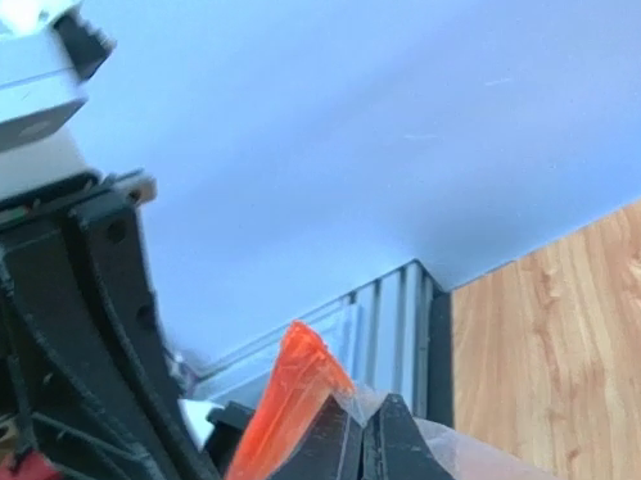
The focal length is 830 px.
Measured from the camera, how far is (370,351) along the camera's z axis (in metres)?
0.73

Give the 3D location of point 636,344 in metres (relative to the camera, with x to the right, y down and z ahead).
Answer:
(0.211, 0.070, 0.536)

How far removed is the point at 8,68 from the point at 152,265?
0.59 m

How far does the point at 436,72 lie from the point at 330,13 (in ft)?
0.31

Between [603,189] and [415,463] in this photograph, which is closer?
[415,463]

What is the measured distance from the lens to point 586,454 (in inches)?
19.63

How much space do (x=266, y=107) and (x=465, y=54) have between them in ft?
0.56

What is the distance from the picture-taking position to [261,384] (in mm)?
808

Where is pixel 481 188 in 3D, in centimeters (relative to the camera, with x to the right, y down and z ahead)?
(14.2, -4.5, 72.7)

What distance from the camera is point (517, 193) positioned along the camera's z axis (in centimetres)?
72.2

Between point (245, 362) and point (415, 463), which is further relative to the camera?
point (245, 362)

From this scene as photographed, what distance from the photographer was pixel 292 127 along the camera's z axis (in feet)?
2.36

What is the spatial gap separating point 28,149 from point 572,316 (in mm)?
433

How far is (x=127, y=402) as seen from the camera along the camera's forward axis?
283 mm

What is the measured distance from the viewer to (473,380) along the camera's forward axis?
24.22 inches

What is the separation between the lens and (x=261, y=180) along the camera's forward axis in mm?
756

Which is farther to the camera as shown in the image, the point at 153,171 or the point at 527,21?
the point at 153,171

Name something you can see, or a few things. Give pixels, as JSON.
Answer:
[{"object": "strip", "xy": [294, 395]}]
